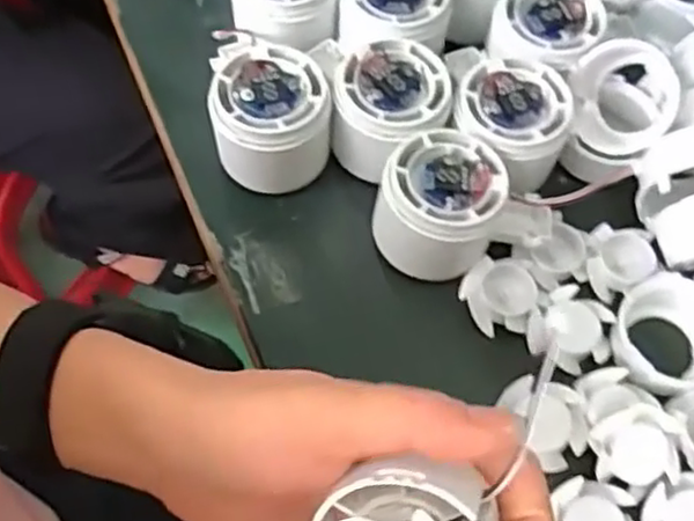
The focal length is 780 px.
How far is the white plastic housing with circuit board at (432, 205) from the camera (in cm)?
37.7
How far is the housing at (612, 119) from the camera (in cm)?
40.3
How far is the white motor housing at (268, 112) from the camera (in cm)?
39.9
